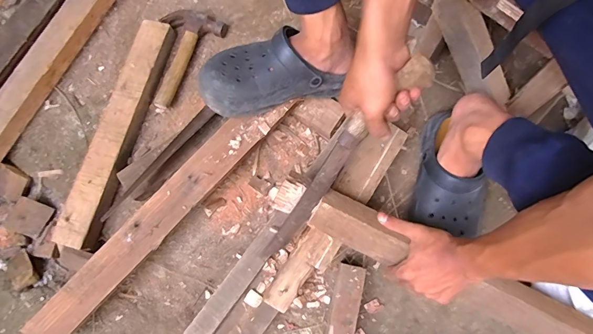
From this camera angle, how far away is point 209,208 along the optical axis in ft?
2.093

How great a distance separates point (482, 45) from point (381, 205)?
12.04 inches

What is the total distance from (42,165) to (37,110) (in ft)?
0.364

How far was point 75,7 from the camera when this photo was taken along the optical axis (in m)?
0.707

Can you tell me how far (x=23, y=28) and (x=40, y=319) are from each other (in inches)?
21.47

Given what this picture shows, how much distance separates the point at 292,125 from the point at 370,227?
0.270m

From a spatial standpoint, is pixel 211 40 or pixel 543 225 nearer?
pixel 543 225

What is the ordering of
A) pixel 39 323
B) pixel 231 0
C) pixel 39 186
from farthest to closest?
pixel 231 0
pixel 39 186
pixel 39 323

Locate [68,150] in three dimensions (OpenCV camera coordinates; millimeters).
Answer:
(-437, -31, 681)

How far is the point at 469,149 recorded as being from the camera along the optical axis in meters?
0.511

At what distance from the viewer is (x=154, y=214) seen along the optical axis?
0.580 meters

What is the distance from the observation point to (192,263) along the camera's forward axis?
24.69 inches

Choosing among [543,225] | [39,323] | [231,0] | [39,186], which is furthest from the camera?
[231,0]

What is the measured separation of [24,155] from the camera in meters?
0.689

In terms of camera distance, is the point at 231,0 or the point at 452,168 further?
the point at 231,0

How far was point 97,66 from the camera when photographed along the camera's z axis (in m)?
0.724

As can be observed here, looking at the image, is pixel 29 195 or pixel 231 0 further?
pixel 231 0

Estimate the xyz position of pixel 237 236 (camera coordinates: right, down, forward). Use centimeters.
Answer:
(-10.6, 12.4, 63.7)

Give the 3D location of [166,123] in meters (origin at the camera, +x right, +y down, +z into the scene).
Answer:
(-0.252, -0.084, 0.688)

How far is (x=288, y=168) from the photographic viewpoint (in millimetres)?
668

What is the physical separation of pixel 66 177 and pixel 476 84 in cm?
76.0

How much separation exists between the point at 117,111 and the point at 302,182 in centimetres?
38.9

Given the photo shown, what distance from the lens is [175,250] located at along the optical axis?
630 millimetres
